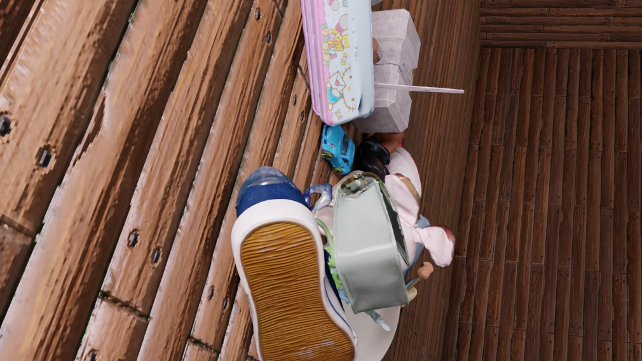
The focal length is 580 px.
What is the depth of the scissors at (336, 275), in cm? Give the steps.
Edges: (316, 217), (386, 331)
Actual size across the view ≈ 15.8 cm
Apparent size = √((386 − 316)² + (331 − 217)²) = 134 px
Distance = focal length × actual size / apparent size = 580 × 15.8 / 134 = 68.4 cm
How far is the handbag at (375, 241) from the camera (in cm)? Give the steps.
Edges: (348, 174), (386, 308)
Actual size across the view ≈ 14.4 cm
Apparent size = √((386 − 348)² + (308 − 174)²) = 139 px
Distance = focal length × actual size / apparent size = 580 × 14.4 / 139 = 60.1 cm
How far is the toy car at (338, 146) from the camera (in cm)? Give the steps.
Edges: (338, 125), (338, 174)
Actual size across the view ≈ 6.7 cm
Apparent size = 174 − 125 = 49 px
Distance = focal length × actual size / apparent size = 580 × 6.7 / 49 = 79.3 cm
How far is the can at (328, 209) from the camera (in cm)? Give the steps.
Edges: (359, 170), (323, 240)
Actual size across the view ≈ 10.7 cm
Apparent size = √((359 − 323)² + (240 − 170)²) = 79 px
Distance = focal length × actual size / apparent size = 580 × 10.7 / 79 = 78.6 cm
